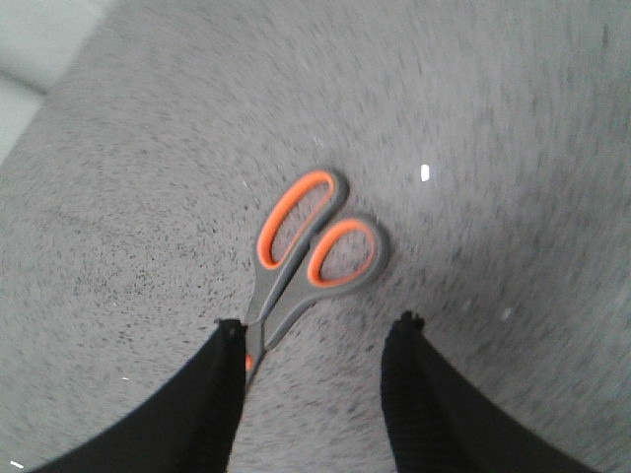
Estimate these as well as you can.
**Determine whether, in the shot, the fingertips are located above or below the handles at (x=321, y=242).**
below

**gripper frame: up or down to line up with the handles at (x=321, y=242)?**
down

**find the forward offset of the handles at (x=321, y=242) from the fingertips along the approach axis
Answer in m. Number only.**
0.146

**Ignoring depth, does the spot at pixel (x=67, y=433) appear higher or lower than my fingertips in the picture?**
lower

